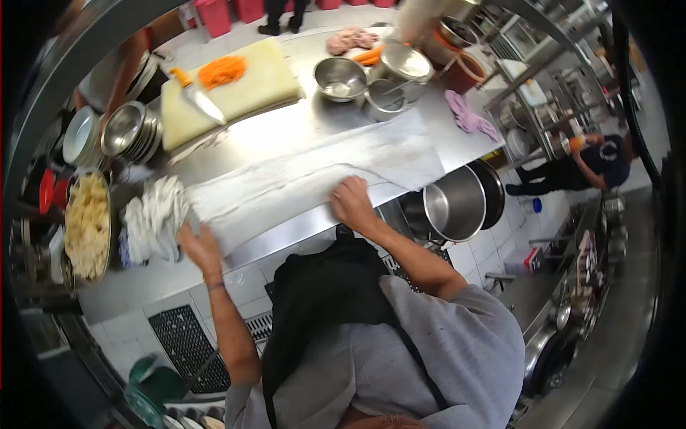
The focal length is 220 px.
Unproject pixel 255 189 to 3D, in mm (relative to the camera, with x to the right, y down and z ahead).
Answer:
(-221, -46, 547)

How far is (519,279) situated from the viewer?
108.9 cm

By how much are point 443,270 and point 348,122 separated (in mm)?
484

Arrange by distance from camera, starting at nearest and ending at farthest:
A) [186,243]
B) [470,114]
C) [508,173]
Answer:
[186,243] → [470,114] → [508,173]

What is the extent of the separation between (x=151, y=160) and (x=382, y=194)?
28.57 inches

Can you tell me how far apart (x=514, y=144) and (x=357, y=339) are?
1.567m

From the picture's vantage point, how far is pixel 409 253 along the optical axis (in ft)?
1.489

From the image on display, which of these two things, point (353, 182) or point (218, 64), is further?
point (218, 64)

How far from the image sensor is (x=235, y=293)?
46.34 inches

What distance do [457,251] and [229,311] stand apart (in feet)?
5.058

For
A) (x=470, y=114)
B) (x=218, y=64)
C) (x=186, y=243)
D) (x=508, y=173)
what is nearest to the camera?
(x=186, y=243)

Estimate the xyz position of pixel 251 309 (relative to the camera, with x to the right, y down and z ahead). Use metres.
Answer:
(-0.544, 0.631, 1.170)

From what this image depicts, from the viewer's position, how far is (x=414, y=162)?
2.061 ft

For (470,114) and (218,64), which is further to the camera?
(470,114)

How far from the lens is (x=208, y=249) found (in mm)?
431

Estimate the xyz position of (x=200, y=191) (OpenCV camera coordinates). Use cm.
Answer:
(-38.1, -4.1, 51.7)

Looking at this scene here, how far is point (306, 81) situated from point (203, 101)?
13.12 inches

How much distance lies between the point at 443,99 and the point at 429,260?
618 mm

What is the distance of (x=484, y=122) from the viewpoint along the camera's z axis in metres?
0.698

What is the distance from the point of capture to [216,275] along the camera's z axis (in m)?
0.416

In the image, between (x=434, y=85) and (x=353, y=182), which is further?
(x=434, y=85)

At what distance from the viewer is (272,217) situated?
1.760ft

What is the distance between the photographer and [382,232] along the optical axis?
477 millimetres
